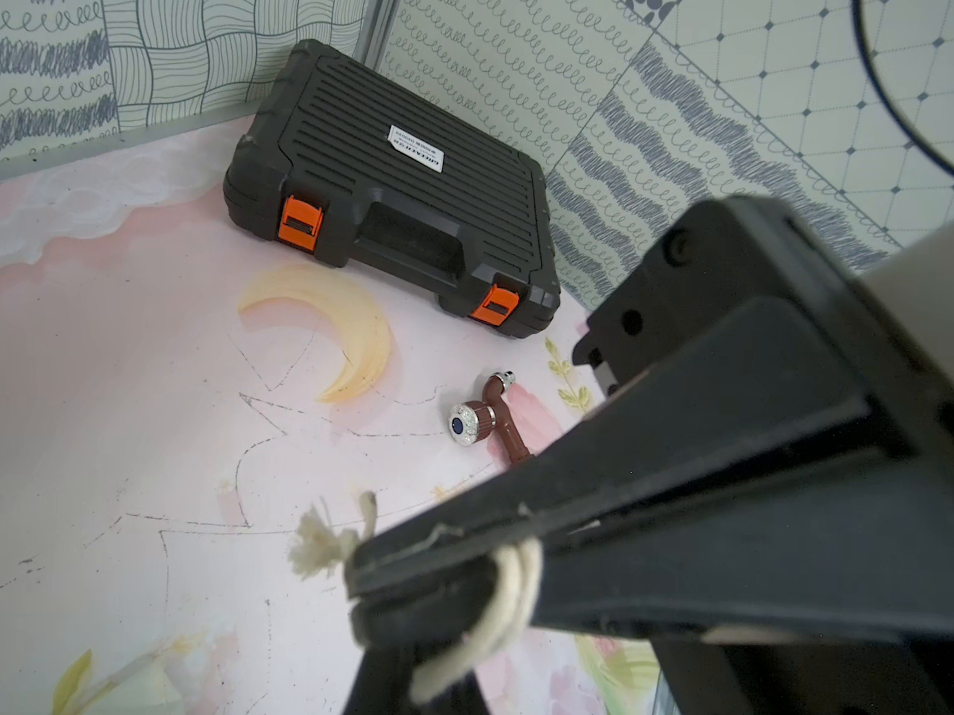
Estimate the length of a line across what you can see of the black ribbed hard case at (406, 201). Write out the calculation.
Physical size ≈ 36.3 cm
Edges: (253, 119), (561, 285)
Size in the image = √((561 - 253)² + (285 - 119)²) = 350 px
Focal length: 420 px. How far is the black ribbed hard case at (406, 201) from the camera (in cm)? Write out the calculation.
Depth = focal length · physical size / size in the image = 420 · 36.3 / 350 = 43.6 cm
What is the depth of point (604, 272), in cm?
66.1
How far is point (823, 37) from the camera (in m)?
0.412
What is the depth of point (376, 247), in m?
0.431
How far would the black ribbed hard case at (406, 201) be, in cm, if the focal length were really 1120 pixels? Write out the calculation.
Depth = focal length · physical size / size in the image = 1120 · 36.3 / 350 = 116.2 cm
